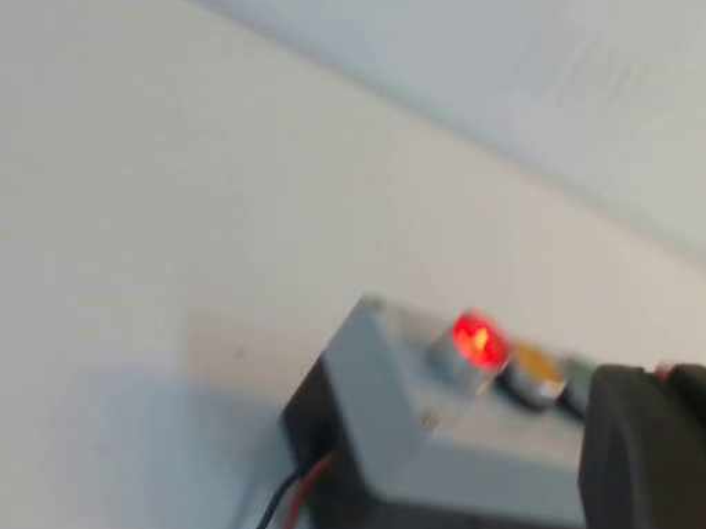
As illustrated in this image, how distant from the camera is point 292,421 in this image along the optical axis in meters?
0.357

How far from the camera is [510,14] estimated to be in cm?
73.7

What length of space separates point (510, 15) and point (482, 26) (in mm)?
25

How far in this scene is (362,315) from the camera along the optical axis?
33.6 cm

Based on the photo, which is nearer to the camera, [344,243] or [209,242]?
[209,242]

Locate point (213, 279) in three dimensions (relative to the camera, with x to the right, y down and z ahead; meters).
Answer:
(-0.069, 0.008, 0.415)

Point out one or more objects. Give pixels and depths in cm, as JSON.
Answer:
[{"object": "lit button", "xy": [477, 340], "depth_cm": 31.7}, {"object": "box", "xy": [412, 463], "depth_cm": 29.7}]

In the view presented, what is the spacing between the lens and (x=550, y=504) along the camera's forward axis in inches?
13.15

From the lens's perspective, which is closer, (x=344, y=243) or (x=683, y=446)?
(x=683, y=446)

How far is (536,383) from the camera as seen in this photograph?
0.326 metres

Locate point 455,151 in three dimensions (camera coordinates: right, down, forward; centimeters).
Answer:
(9.5, -10.6, 78.1)

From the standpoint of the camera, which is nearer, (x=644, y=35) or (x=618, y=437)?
(x=618, y=437)

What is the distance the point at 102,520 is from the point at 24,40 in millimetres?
349

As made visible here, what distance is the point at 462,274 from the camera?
0.569m

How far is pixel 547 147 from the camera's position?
0.813m

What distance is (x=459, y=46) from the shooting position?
75.5 cm

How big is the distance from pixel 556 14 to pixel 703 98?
0.165 meters

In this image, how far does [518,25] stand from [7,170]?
0.493 m
